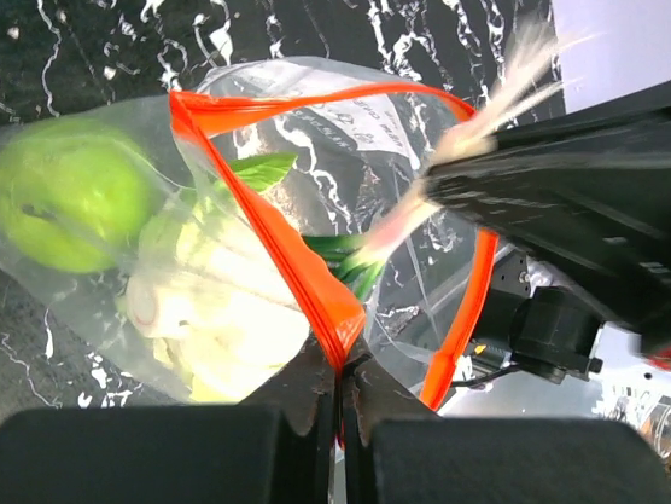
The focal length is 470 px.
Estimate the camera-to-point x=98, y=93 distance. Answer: 0.29 m
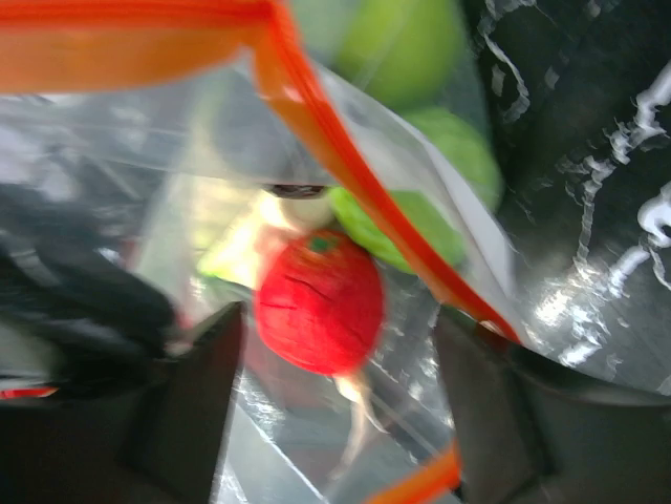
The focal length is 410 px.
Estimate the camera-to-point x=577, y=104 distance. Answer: 0.19 m
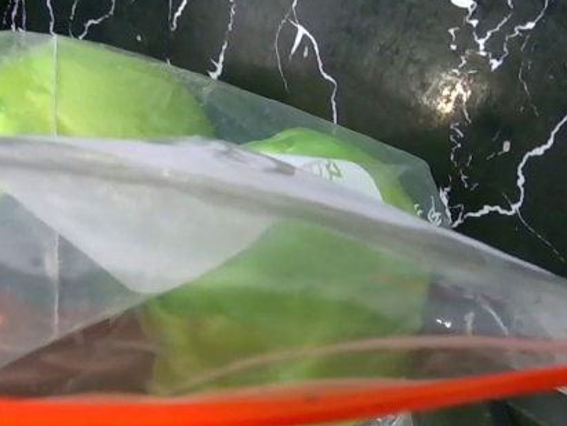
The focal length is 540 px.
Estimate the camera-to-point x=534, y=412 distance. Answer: 0.08 m
